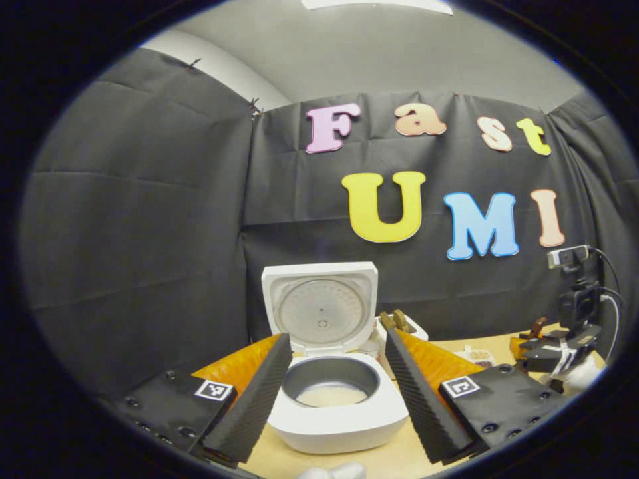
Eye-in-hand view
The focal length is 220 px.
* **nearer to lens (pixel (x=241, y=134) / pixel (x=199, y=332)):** pixel (x=199, y=332)
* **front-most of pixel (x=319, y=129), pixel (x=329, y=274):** pixel (x=329, y=274)
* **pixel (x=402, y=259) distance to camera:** 0.841 meters
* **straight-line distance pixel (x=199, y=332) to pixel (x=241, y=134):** 1.174 meters
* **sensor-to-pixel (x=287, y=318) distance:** 0.471 meters
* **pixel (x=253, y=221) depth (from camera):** 1.048 meters
